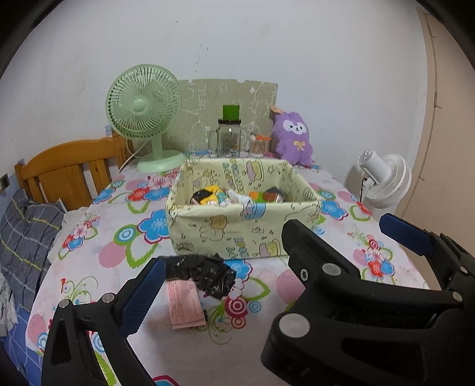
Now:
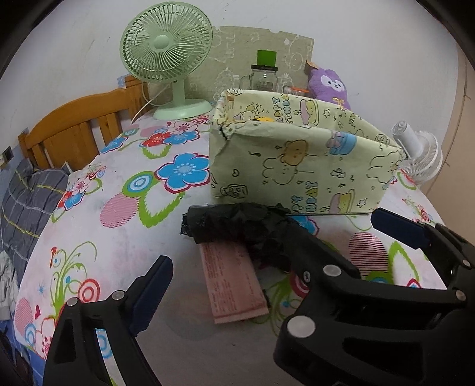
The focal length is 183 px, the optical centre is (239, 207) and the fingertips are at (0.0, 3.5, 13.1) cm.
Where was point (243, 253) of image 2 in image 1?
[192, 287]
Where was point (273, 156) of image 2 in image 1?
[205, 225]
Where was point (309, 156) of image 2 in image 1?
[230, 223]
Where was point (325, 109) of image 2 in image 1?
[269, 166]
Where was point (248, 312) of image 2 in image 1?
[193, 323]
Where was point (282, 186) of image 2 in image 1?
[216, 242]
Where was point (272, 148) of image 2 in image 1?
[202, 221]
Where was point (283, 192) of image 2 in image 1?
[219, 246]
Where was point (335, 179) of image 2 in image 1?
[257, 234]
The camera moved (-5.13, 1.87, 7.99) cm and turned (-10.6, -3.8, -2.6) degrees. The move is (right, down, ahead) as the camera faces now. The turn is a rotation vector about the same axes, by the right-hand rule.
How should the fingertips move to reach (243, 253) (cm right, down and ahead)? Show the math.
In image 1: (192, 287)
Lens distortion: too large to triangulate
Depth by eye: about 14.6 cm
Right of the camera: about 0.4 cm
Down from the camera: about 3.8 cm
From the fingertips = (right, down, depth) - fingertips = (0.4, 3.8, 14.6) - (0.0, 3.5, 13.1) = (0.4, 0.3, 1.5) cm
Would the fingertips close on that exact spot? maybe
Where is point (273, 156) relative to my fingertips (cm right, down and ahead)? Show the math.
In image 1: (205, 225)
Lens distortion: small
With the camera's turn undone = (205, 225) rotated by (10.6, 3.8, 2.6) degrees = (217, 190)
Disparity in x = 217 - 273 = -56 px
Pixels from centre = 217 - 239 = -22 px
Depth = (focal length * move right - pixels from centre * move ahead) / disparity = (183 * (-5.13) - (-22) * 7.99) / (-56) = (-938.79 - (-175.78)) / (-56) = -763.01 / (-56) = 13.6 cm
Right of the camera: about 2.6 cm
Down from the camera: about -4.0 cm
From the fingertips = (right, down, depth) - fingertips = (2.6, -4.0, 13.6) - (0.0, 3.5, 13.1) = (2.6, -7.5, 0.5) cm
Would the fingertips close on that exact spot? no
